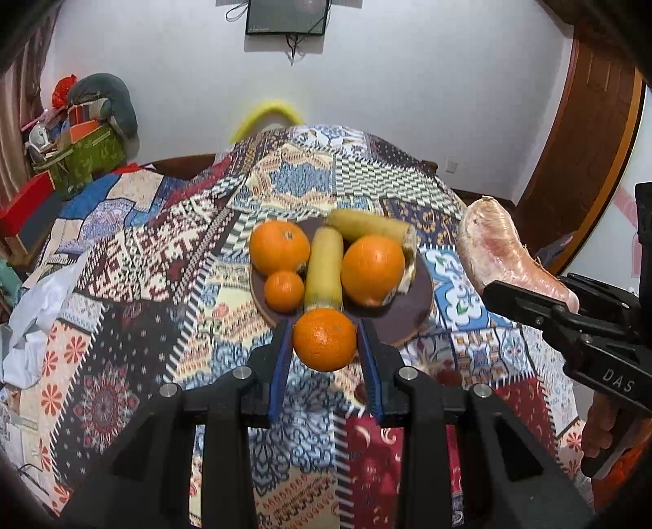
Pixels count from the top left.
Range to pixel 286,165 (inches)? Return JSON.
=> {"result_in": 18.4}
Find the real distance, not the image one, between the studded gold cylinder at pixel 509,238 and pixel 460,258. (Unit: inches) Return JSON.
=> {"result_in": null}
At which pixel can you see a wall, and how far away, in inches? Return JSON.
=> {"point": [407, 101], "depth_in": 47.5}
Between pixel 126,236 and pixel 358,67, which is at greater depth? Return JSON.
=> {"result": "pixel 358,67"}
